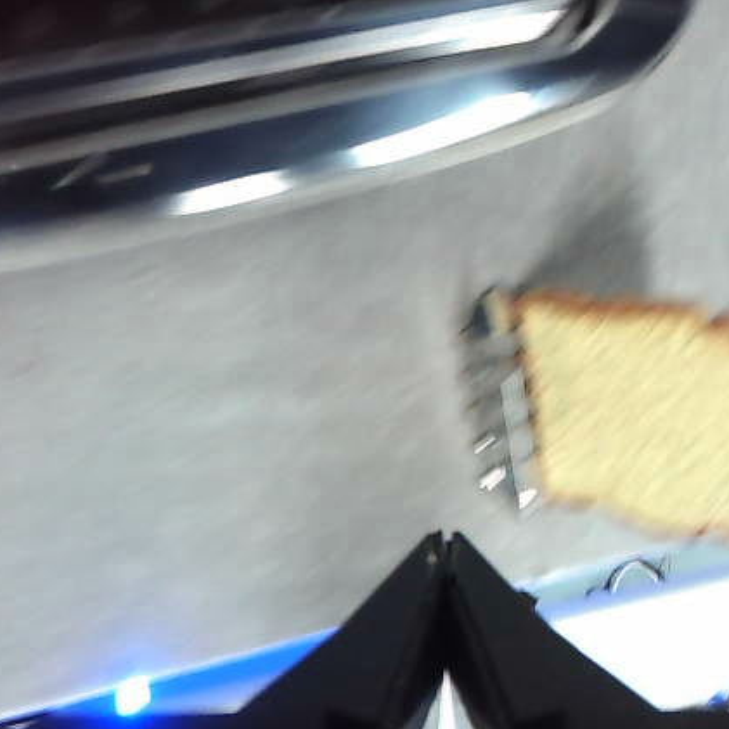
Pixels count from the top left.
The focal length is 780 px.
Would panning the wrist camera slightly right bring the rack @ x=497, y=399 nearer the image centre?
yes
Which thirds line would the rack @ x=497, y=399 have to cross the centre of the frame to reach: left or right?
left
